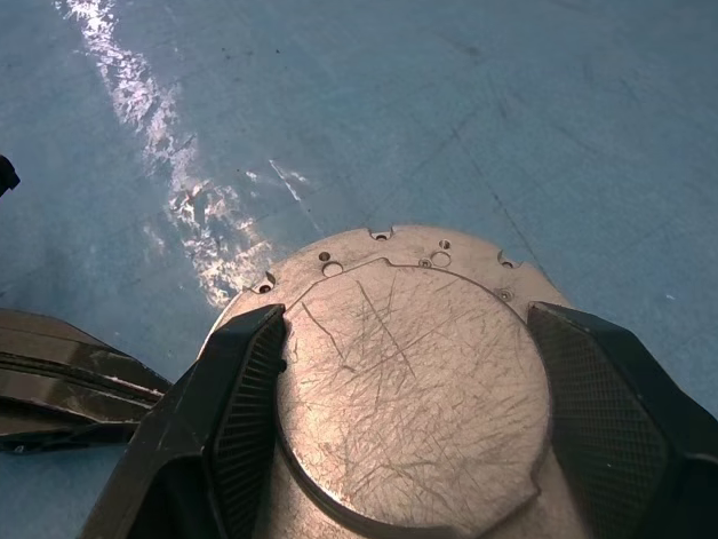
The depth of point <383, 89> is 8.0 inches.
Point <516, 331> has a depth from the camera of 3.8 inches.
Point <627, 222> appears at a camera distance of 6.5 inches.
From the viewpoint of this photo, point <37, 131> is 7.9 inches away.
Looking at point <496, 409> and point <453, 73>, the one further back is point <453, 73>.
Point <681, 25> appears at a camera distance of 8.6 inches.
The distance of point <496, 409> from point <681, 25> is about 9.3 inches.
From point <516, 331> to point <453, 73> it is 6.0 inches.
